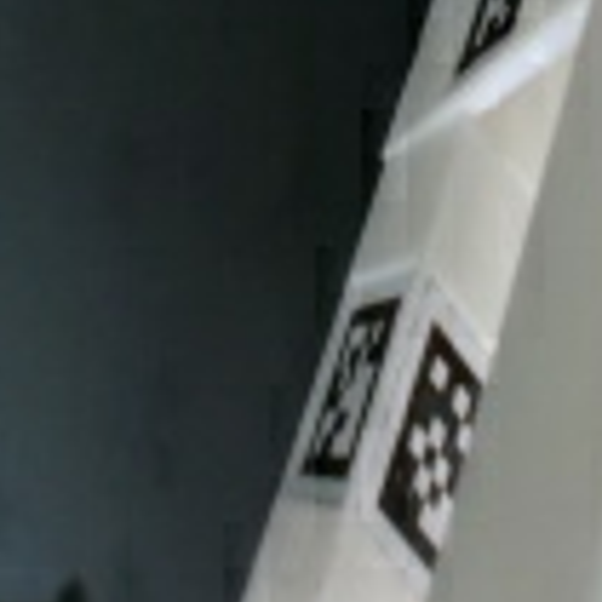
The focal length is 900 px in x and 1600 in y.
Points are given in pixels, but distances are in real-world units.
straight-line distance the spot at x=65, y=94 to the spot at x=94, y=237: 18 millimetres.
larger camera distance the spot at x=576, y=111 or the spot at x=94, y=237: The spot at x=94, y=237.
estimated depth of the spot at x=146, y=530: 217 millimetres.
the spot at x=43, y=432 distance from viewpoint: 211 millimetres.
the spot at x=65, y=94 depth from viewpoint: 196 millimetres.
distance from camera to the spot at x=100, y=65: 195 millimetres.
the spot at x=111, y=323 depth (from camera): 206 millimetres.
